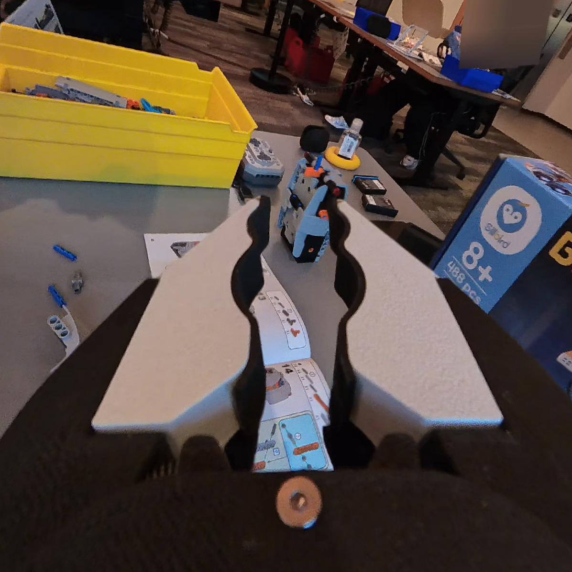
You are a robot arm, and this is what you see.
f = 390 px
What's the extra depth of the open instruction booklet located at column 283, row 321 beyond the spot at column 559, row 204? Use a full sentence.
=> From the camera, the open instruction booklet located at column 283, row 321 is more distant than the spot at column 559, row 204 by 15.3 centimeters.
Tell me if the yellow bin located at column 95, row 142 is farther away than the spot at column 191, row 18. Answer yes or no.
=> No.
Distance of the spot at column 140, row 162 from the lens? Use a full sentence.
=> The estimated depth of the spot at column 140, row 162 from the camera is 45.4 centimeters.
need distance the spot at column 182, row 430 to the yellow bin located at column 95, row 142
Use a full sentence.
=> A straight line from the spot at column 182, row 430 to the yellow bin located at column 95, row 142 would be 43.7 centimeters long.
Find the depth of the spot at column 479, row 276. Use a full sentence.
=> Relative to the camera, the spot at column 479, row 276 sits at a depth of 27.2 centimeters.
